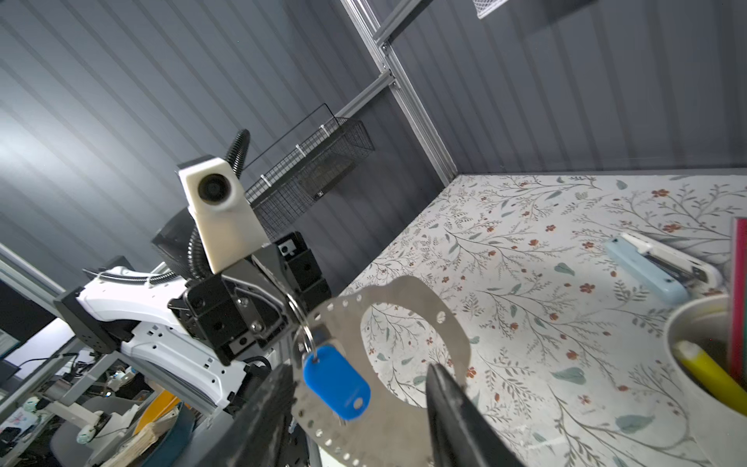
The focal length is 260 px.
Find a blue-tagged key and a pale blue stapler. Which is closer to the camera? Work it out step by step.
Blue-tagged key: pixel (333, 378), depth ≈ 13.2 cm
Pale blue stapler: pixel (647, 260), depth ≈ 32.5 cm
Depths: 13.2 < 32.5
Closer: blue-tagged key
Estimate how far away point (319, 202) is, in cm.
80.6
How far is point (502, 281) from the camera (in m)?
0.47
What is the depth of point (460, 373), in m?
0.16
